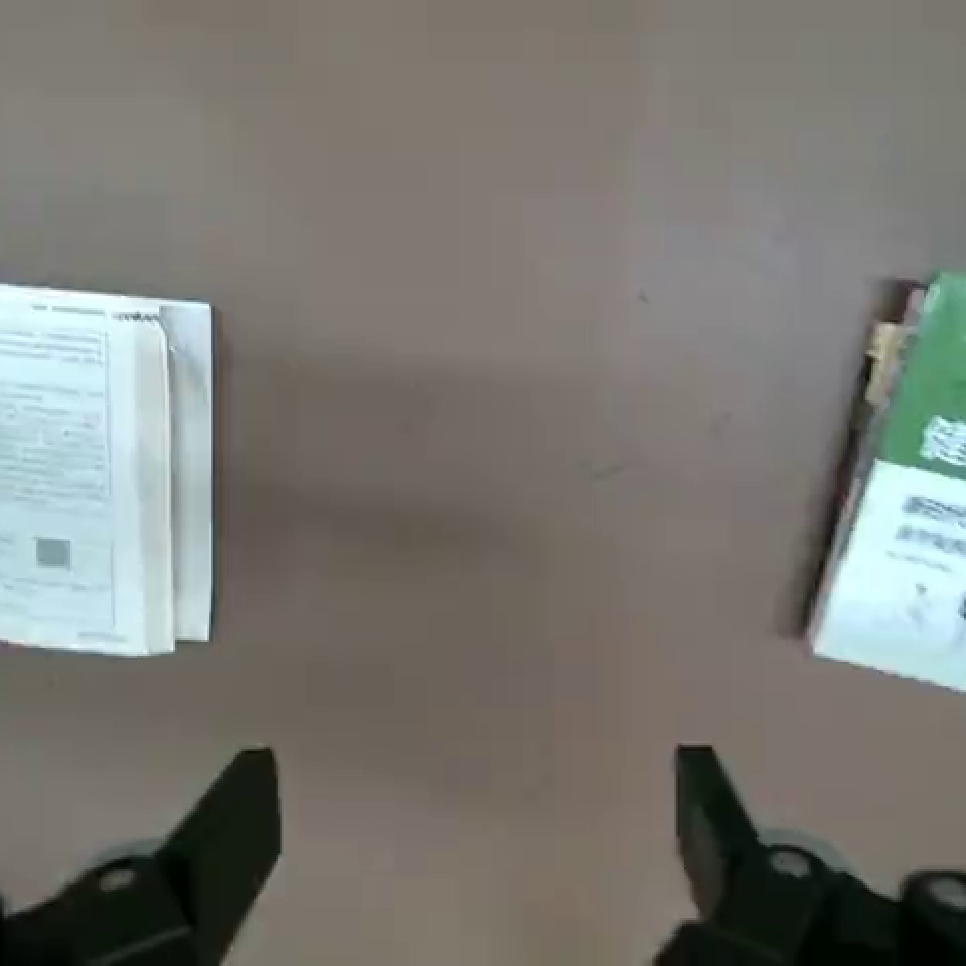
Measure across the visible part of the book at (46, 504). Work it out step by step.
Actual size ≈ 24.5 cm
Endpoints: (46, 288), (46, 647)
Size in pixels = 647 - 288 = 359 px
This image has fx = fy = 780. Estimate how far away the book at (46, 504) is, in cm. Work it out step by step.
Depth = focal length × actual size / size in pixels = 780 × 24.5 / 359 = 53.2 cm
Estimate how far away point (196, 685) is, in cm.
57.5
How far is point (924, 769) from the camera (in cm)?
53.6
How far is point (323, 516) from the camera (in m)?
0.539
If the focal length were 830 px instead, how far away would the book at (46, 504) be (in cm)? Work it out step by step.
Depth = focal length × actual size / size in pixels = 830 × 24.5 / 359 = 56.6 cm
